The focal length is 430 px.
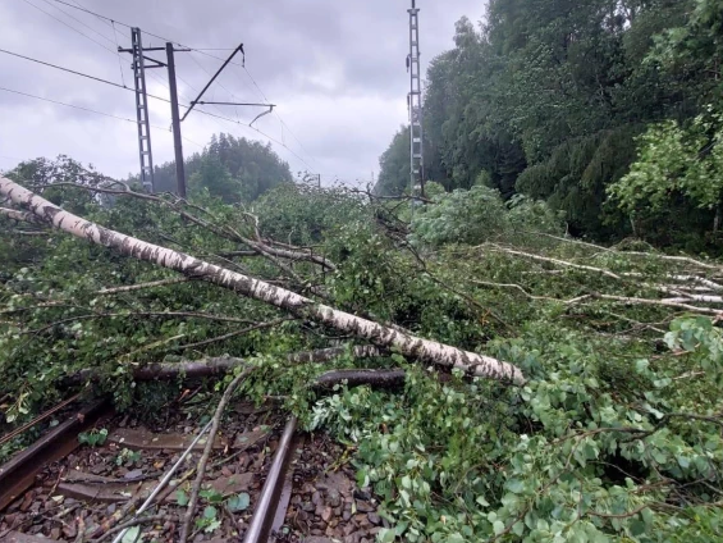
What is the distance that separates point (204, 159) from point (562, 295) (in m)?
44.3

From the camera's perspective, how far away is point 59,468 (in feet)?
9.56

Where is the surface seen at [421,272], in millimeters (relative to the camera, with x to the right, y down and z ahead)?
(562, 4, 4129)

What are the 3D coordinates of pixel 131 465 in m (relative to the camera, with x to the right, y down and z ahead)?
(-1.62, 1.36, 2.97)

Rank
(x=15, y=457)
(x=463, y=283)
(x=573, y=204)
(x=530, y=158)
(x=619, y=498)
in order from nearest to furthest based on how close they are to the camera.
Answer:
(x=619, y=498), (x=15, y=457), (x=463, y=283), (x=573, y=204), (x=530, y=158)

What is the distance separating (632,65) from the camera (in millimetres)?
12035

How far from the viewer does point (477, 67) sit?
30.8 metres

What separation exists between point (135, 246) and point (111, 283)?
2.46 feet

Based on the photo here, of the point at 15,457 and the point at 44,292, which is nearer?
the point at 15,457

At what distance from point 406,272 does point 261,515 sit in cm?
239

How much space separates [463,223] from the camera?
8277mm

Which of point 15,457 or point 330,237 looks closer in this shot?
point 15,457

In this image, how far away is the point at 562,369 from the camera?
2690mm

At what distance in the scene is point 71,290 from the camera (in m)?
3.48

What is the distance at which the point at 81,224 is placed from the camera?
3668 millimetres

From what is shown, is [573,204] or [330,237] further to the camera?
[573,204]

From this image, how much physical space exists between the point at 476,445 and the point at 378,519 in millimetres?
676

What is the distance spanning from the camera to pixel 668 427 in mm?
2458

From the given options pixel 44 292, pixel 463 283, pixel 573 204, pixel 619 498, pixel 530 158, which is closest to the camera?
pixel 619 498

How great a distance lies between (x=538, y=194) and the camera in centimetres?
1468

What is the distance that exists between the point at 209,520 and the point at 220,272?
178 centimetres

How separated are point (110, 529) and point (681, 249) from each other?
11363 millimetres

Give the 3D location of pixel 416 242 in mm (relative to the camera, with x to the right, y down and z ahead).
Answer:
(1044, -558, 8367)
